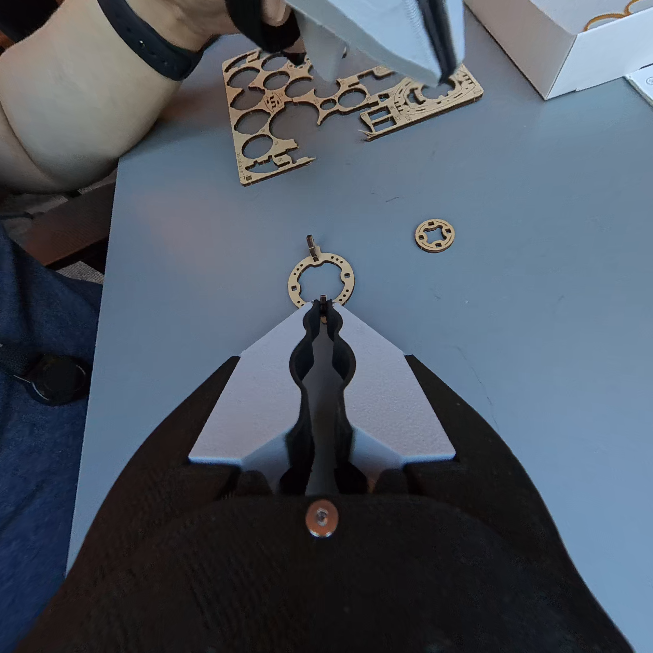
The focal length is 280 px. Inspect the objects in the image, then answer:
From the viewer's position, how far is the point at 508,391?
0.130 meters

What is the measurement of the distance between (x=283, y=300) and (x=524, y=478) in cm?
14.0

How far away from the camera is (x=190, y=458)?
6.4 centimetres

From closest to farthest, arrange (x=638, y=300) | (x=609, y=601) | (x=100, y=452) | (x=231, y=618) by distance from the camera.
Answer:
(x=231, y=618) → (x=609, y=601) → (x=638, y=300) → (x=100, y=452)

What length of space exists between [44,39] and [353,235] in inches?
10.66

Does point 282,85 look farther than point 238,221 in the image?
Yes

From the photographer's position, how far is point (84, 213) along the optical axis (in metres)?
0.369

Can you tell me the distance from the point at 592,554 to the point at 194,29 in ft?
1.181

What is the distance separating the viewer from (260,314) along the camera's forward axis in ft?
0.559

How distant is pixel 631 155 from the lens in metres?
0.156

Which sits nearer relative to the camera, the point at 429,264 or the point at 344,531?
the point at 344,531

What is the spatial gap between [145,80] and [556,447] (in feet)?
1.171

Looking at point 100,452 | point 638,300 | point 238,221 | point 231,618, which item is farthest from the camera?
point 238,221

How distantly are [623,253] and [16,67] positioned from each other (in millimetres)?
424

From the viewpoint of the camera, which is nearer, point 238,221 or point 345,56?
point 238,221

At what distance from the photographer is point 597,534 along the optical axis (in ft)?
0.353

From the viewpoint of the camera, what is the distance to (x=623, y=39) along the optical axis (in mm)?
155

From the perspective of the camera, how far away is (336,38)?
0.356 ft

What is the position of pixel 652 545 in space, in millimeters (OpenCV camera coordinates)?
(123, 82, 103)

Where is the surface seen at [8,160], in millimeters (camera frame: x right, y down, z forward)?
(-274, -143, 237)

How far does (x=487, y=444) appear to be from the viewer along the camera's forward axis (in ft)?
0.220

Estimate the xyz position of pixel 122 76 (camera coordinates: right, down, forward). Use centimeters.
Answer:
(-15.6, -19.1, 21.0)

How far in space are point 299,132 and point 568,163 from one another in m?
0.183
